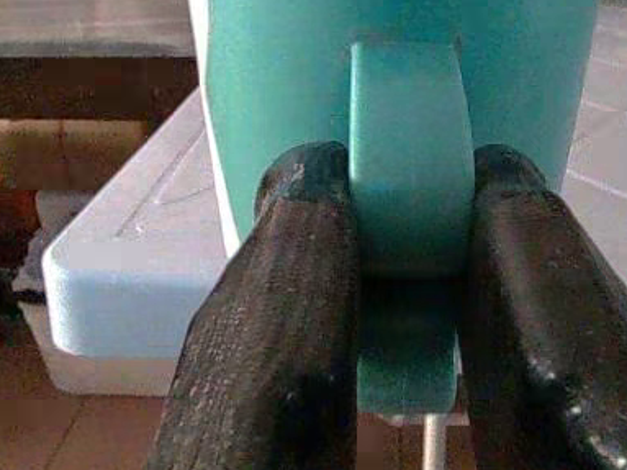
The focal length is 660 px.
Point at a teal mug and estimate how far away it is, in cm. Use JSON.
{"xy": [401, 23], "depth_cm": 9.4}
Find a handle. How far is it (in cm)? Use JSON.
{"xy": [410, 115], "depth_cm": 8.3}
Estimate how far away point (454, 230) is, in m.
0.079
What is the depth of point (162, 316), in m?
0.270
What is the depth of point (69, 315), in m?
0.271
